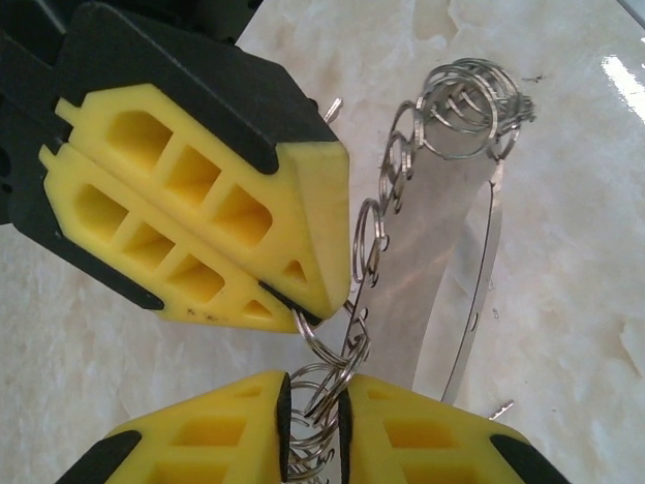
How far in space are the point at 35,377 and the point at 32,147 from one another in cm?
48.3

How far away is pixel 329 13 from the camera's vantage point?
312 millimetres

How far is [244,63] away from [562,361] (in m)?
0.20

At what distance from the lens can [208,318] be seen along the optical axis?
89 millimetres

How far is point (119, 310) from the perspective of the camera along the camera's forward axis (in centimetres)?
38.3

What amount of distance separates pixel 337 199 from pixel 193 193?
1.19 inches

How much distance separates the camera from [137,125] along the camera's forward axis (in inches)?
2.90

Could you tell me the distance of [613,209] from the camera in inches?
7.71

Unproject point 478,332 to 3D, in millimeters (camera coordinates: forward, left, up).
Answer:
(217, -83, -48)

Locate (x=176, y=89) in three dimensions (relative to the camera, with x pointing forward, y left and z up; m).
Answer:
(0.067, 0.024, 0.025)

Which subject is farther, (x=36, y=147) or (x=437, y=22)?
(x=437, y=22)

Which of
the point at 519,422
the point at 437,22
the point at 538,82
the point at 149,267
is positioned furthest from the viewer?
the point at 437,22

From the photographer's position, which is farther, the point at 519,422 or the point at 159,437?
the point at 519,422

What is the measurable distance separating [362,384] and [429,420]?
0.02m

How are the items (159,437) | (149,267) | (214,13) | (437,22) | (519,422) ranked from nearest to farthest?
(159,437) → (149,267) → (214,13) → (519,422) → (437,22)

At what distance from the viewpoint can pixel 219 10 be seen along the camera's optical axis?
0.11 meters

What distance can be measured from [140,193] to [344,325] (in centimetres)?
19.9

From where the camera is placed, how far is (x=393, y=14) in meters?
0.28

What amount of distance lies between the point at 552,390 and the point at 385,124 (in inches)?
7.07

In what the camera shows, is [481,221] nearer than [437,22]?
Yes

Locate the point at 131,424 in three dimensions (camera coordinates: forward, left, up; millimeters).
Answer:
(67, 32, -31)

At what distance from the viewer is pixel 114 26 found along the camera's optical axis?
63 mm

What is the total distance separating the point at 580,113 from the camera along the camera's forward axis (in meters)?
0.21
